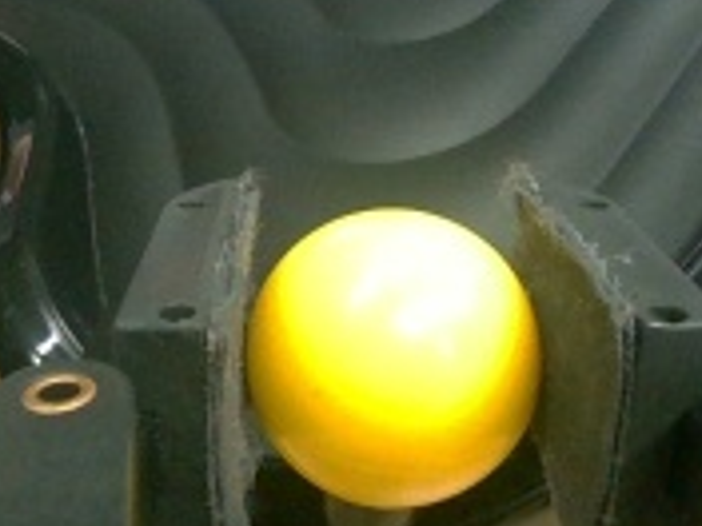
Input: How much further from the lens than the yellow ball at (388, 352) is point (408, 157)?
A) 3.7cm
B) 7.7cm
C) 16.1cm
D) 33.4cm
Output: B
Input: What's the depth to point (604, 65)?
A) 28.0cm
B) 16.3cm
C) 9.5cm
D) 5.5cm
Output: B
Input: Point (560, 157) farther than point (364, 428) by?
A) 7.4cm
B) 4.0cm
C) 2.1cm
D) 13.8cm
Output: A
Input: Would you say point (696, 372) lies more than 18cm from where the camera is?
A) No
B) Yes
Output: A
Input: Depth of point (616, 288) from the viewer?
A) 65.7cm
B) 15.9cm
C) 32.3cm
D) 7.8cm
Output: D
